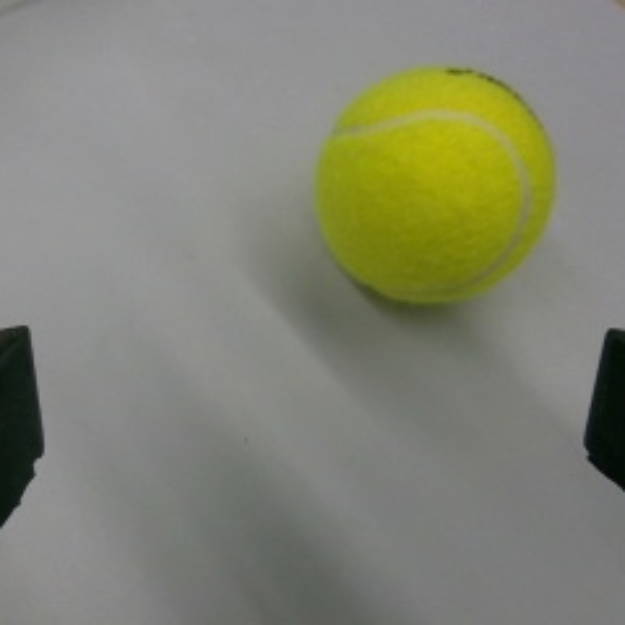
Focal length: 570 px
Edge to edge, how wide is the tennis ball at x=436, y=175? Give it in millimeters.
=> 61 millimeters
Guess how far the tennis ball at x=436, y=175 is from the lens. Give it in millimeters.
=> 134 millimeters
